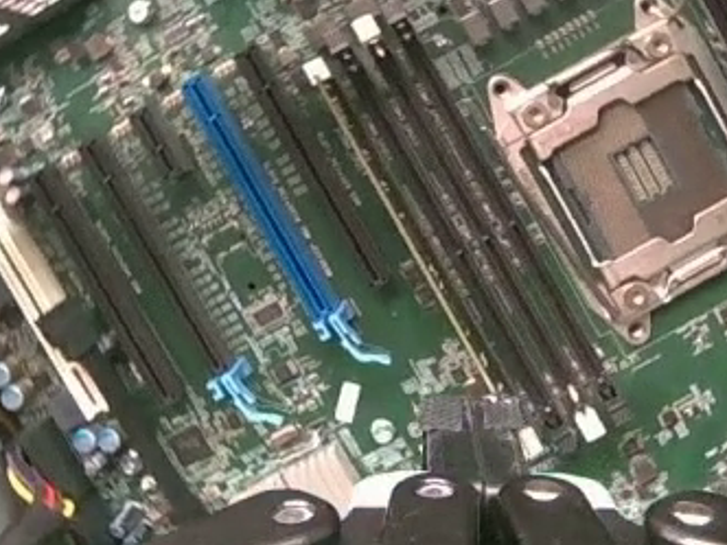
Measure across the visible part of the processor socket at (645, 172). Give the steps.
Real size ~ 8.4 cm
Endpoints: (583, 62), (706, 279)
Size in pixels = sqrt((706 - 583)**2 + (279 - 62)**2) = 249 px
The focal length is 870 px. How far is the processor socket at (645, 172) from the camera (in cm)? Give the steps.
Depth = focal length * real size / size in pixels = 870 * 8.4 / 249 = 29.3 cm
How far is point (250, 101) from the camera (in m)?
0.295
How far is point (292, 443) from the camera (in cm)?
30.1
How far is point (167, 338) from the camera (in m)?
0.301
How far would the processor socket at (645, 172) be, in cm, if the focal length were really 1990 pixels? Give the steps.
Depth = focal length * real size / size in pixels = 1990 * 8.4 / 249 = 67.1 cm
